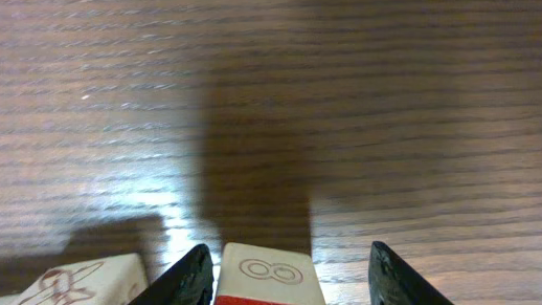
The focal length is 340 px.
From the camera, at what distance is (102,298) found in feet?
0.30

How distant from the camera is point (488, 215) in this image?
11.7 cm

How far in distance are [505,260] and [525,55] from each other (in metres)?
0.07

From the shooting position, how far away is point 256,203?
0.372 ft

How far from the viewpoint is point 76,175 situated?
0.11 meters

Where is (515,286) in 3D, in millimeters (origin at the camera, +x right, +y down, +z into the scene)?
(91, 50, 122)

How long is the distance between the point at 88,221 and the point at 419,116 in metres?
0.11

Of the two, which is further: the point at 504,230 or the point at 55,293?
the point at 504,230

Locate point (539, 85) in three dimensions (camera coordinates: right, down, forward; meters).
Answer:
(0.091, -0.023, 0.110)

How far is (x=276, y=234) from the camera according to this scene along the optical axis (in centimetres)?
11.5

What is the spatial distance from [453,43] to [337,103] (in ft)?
0.14

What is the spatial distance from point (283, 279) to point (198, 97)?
5.9cm

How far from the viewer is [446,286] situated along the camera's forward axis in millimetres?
121

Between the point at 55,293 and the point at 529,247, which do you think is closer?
the point at 55,293

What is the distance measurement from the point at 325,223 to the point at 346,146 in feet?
0.09

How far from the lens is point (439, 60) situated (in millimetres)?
107

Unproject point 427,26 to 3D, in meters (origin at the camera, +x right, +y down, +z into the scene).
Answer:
(0.050, -0.040, 0.105)

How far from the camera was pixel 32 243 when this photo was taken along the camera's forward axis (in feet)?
0.37

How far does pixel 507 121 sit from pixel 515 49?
2.3cm

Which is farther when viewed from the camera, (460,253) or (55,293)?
(460,253)

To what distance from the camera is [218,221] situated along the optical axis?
114mm
